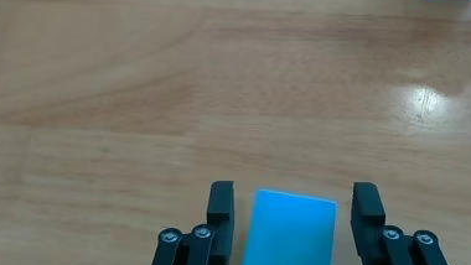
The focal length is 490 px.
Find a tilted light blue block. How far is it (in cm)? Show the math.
Location: (290, 239)
Endpoints: (247, 239), (333, 247)
Size in the image = √((333 - 247)² + (247 - 239)²) = 86 px
Real size ≈ 3.1 cm
Distance from the camera = focal length · real size / size in the image = 490 · 3.1 / 86 = 17.7 cm
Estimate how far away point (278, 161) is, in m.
0.219
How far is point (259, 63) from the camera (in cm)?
24.6
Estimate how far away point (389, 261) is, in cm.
13.7
